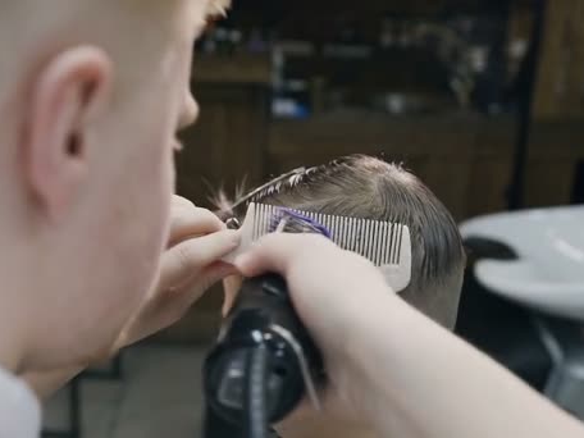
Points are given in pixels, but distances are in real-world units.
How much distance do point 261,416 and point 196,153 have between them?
2117 millimetres

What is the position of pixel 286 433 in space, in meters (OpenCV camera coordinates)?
(-0.01, 0.23, 0.93)

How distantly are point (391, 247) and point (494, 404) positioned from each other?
233 millimetres

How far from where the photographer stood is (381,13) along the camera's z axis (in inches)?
106

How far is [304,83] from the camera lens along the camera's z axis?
275 centimetres

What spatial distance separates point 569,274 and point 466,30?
122 centimetres

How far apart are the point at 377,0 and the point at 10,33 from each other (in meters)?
2.40

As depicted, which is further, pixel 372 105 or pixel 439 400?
pixel 372 105

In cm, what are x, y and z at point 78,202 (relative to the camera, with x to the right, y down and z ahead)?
(-10, -1, 44)

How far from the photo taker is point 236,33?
262 cm

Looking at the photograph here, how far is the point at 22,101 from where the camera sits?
0.40 metres

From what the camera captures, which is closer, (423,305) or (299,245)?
(299,245)

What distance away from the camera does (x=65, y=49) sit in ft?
1.30

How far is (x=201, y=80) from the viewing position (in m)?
2.53

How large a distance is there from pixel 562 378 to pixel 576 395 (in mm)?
37

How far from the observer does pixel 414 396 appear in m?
0.57

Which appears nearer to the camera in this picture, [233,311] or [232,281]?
[233,311]

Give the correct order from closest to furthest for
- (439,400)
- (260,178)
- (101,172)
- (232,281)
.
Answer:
(101,172) < (439,400) < (232,281) < (260,178)

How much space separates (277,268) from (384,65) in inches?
86.1

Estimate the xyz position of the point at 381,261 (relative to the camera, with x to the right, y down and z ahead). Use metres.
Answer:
(0.08, 0.04, 0.75)

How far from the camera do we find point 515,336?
164cm

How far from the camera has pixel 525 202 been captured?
2787 mm

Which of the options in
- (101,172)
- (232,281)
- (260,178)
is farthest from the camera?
(260,178)
